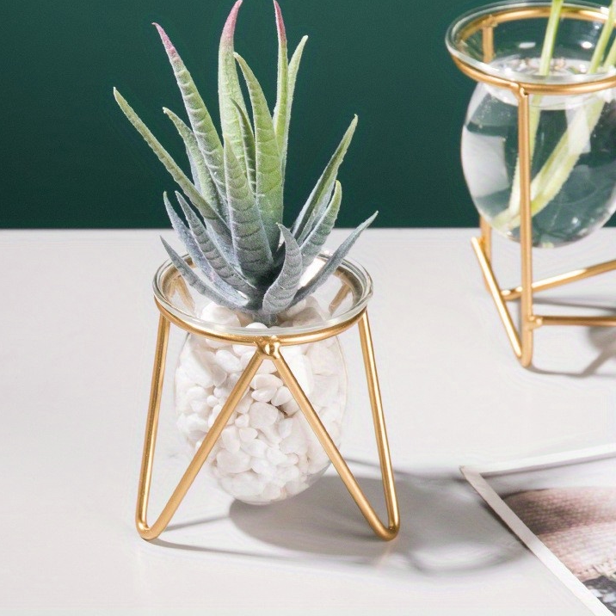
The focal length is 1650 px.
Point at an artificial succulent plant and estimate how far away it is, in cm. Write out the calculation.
Position in the image: (246, 188)
Opposite edges: (236, 3), (272, 320)
Size in pixels = √((272 − 236)² + (320 − 3)²) = 319 px
True size ≈ 11.3 cm
Depth = focal length × true size ÷ size in pixels = 1650 × 11.3 ÷ 319 = 58.4 cm
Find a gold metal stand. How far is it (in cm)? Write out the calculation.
Position in the image: (231, 403)
Opposite edges: (149, 410), (384, 421)
Size in pixels = √((384 − 149)² + (421 − 410)²) = 235 px
True size ≈ 8.6 cm
Depth = focal length × true size ÷ size in pixels = 1650 × 8.6 ÷ 235 = 60.4 cm
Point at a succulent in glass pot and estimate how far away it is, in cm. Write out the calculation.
Position in the image: (252, 275)
Opposite edges: (235, 3), (273, 499)
Size in pixels = √((273 − 235)² + (499 − 3)²) = 497 px
True size ≈ 17.9 cm
Depth = focal length × true size ÷ size in pixels = 1650 × 17.9 ÷ 497 = 59.4 cm
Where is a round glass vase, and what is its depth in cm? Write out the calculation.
Position in the image: (268, 403)
Opposite edges: (248, 502), (320, 255)
Size in pixels = √((320 − 248)² + (502 − 255)²) = 257 px
True size ≈ 9.4 cm
Depth = focal length × true size ÷ size in pixels = 1650 × 9.4 ÷ 257 = 60.4 cm
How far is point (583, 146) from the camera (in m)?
0.750
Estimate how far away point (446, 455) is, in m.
0.681
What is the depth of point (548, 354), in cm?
77.2
